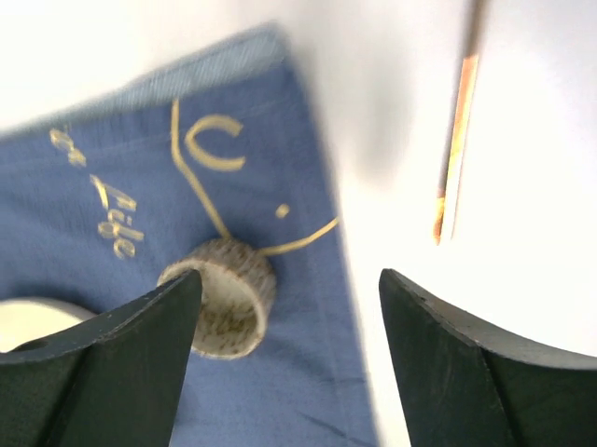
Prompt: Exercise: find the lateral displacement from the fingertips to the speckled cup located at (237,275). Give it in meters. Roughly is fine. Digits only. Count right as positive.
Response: -0.03

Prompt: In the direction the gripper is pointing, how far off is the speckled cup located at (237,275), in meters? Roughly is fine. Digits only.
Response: 0.03

